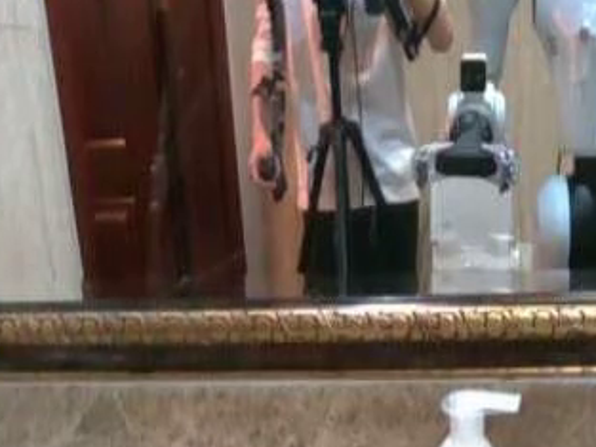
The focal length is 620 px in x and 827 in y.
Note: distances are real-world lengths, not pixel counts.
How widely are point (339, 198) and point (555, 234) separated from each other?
465mm

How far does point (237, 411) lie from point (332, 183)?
1.994 feet

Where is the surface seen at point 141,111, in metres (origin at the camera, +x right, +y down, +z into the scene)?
(-0.458, -0.248, 2.020)

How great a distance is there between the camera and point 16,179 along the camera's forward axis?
1.17 metres

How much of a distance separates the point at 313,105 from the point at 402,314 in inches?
28.11

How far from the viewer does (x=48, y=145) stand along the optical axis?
1250 millimetres

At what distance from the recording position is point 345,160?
3.607ft

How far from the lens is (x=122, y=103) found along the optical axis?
2.03m

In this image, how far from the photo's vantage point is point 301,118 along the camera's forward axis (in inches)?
46.11

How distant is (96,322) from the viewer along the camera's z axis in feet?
1.47

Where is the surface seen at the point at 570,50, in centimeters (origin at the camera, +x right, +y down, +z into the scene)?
(30.4, -14.7, 67.0)

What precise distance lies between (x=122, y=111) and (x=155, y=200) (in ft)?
0.71

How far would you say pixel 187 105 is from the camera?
2.00m

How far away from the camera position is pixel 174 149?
79.71 inches

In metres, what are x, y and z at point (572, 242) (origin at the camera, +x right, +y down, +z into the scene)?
(0.320, 0.015, 0.687)

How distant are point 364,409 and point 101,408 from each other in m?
0.24

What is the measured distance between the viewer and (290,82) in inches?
45.92
